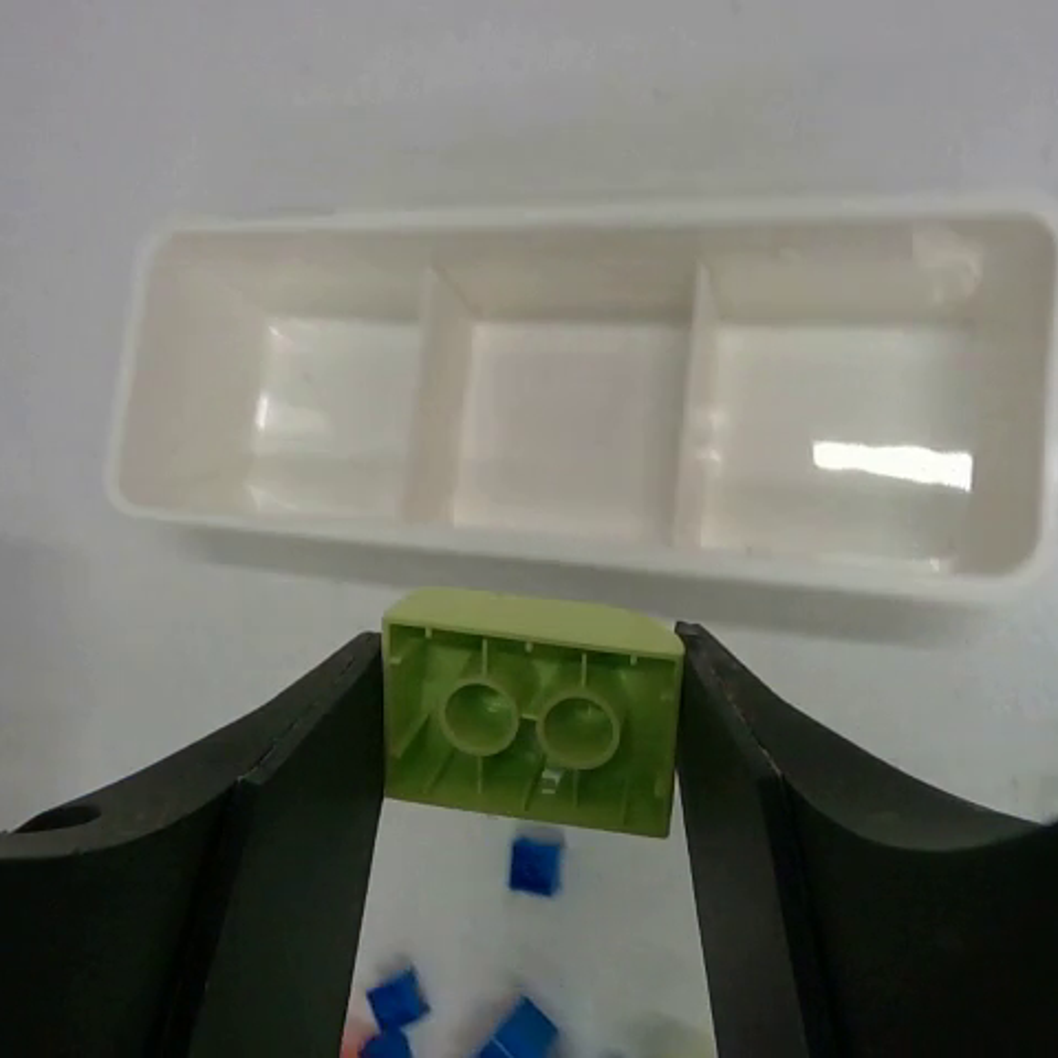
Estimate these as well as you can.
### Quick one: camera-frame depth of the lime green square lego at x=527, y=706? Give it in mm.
129 millimeters.

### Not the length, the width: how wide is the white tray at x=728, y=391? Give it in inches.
3.8 inches.

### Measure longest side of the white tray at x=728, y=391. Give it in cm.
27.1 centimeters.

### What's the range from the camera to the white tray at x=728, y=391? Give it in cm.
27.9 centimeters.

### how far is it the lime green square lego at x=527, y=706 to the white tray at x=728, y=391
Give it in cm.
17.6 centimeters.

